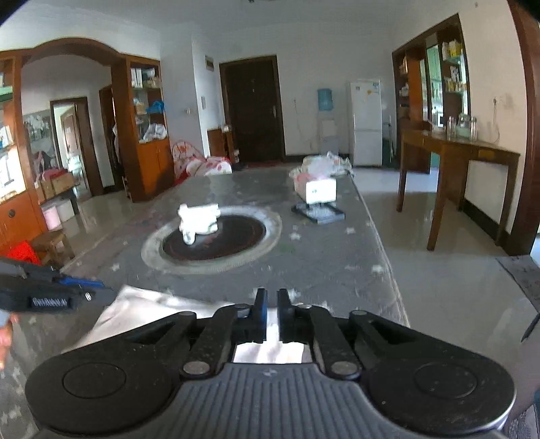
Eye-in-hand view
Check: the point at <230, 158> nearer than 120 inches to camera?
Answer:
no
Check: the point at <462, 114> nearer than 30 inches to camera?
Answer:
no
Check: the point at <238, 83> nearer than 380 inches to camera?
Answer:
yes
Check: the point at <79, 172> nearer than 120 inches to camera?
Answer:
no
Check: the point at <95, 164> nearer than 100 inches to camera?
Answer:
no
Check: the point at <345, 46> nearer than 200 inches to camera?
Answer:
yes
